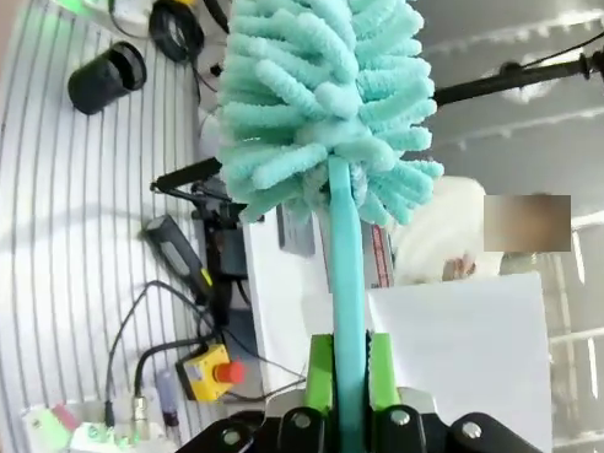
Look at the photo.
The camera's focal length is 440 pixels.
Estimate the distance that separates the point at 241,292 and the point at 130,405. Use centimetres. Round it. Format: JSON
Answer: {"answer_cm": 32}
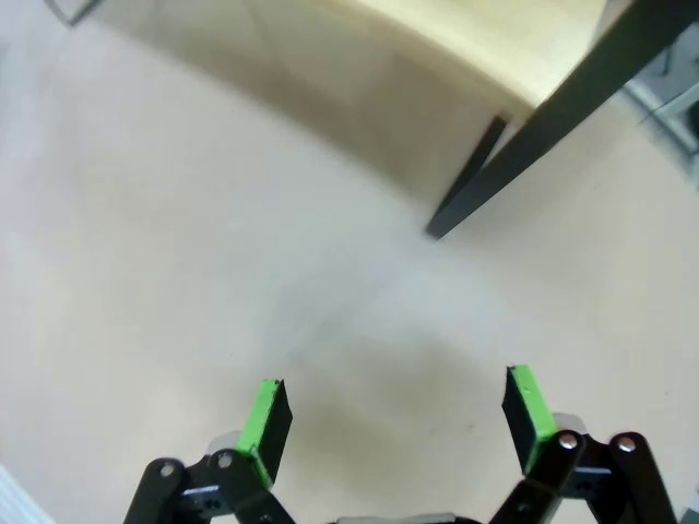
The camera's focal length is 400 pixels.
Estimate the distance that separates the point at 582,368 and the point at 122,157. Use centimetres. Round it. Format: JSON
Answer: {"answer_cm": 35}
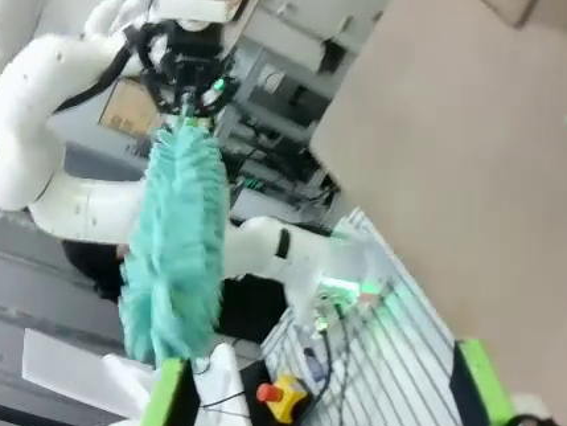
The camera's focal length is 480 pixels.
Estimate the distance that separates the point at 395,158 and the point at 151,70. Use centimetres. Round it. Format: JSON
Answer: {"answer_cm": 42}
